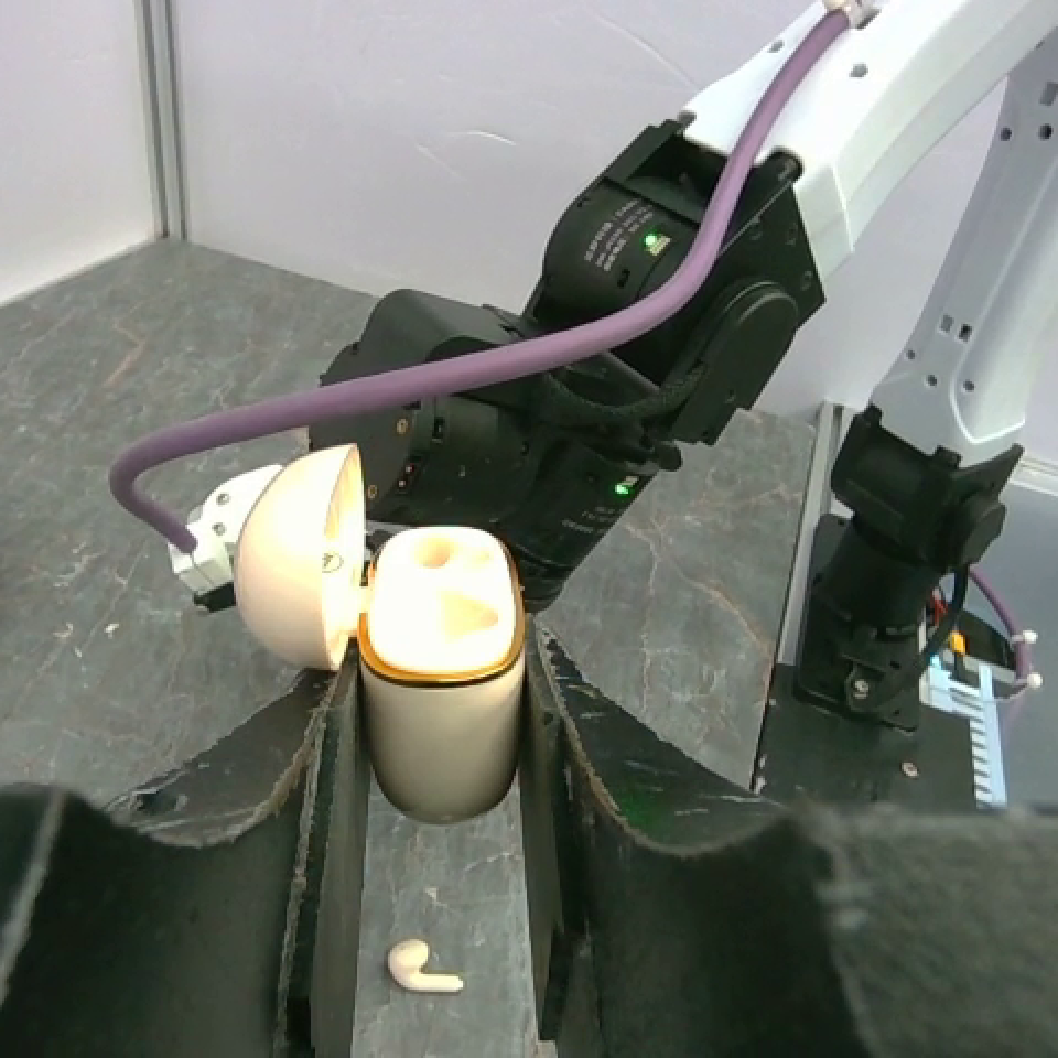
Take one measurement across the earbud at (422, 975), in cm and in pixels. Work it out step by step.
Physical span ≈ 2.6 cm
Edges: (393, 946), (440, 992)
Apparent span = √((440 - 393)² + (992 - 946)²) = 66 px
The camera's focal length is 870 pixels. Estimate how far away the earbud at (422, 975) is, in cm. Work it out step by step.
Depth = focal length × physical span / apparent span = 870 × 2.6 / 66 = 34.3 cm
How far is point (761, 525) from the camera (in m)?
0.636
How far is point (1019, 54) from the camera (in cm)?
28.4
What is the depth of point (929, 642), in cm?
53.7
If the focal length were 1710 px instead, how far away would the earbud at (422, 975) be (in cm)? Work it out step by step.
Depth = focal length × physical span / apparent span = 1710 × 2.6 / 66 = 67.4 cm
